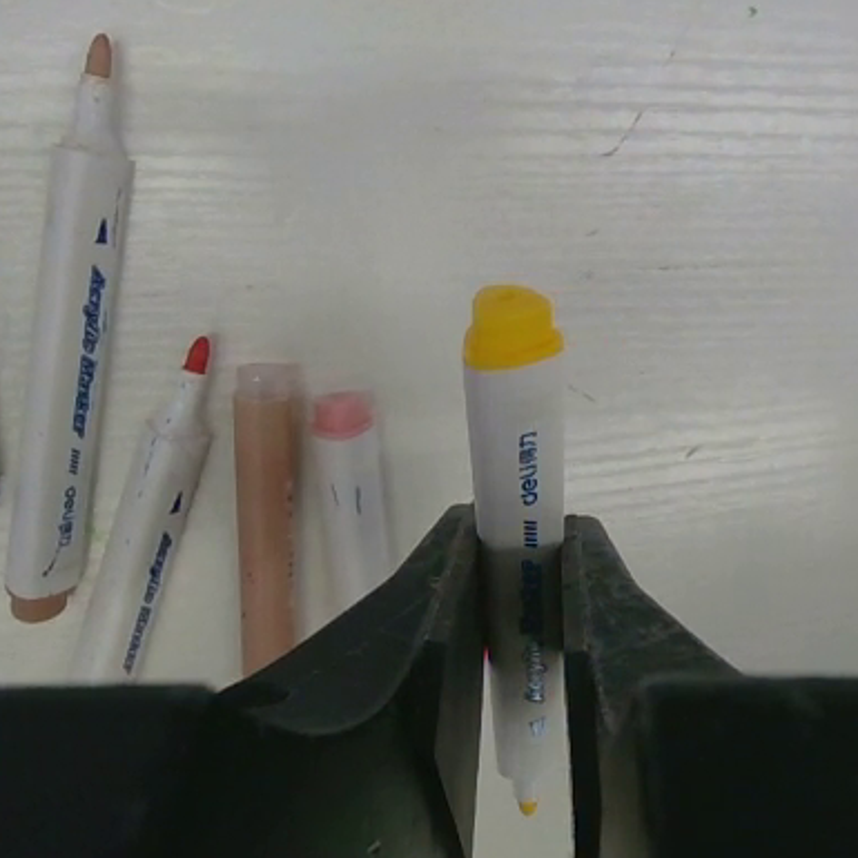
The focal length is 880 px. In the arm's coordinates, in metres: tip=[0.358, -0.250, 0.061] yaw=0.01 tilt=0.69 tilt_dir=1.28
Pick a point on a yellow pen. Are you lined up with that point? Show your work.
Yellow pen: at (518, 453)
Going straight down, the gripper lands at: (527, 526)
Offset right in the image ≈ -0.006 m
Offset up in the image ≈ 0.020 m
Image right, in the arm's axes = (cos(yaw), sin(yaw)) = (cos(0.01), sin(0.01)) = (1.000, 0.010)
Image up, in the arm's axes = (-sin(yaw), cos(yaw)) = (-0.010, 1.000)
Move = offset right · image right + offset up · image up = -0.006 · (1.000, 0.010) + 0.020 · (-0.010, 1.000) = (-0.006, 0.020) m
Goal = tip + move = (0.358, -0.250) + (-0.006, 0.020) = (0.352, -0.230) m
Distance to move = √((-0.006)² + 0.020²) = 0.021 m
Lined up (within 0.02 m)? 0.021 ≥ 0.02, so no
